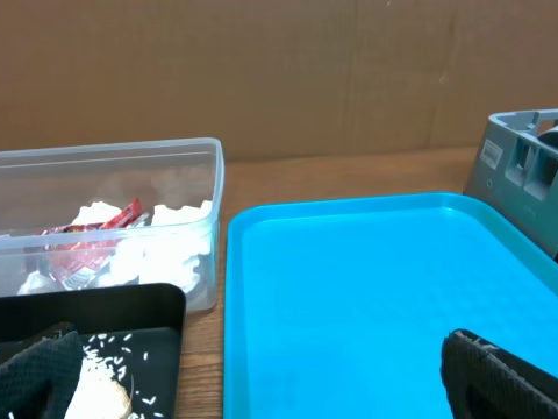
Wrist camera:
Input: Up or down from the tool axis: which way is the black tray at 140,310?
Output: Go down.
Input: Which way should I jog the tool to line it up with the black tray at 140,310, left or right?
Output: Left, I think.
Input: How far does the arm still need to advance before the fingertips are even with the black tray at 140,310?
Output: 165 millimeters forward.
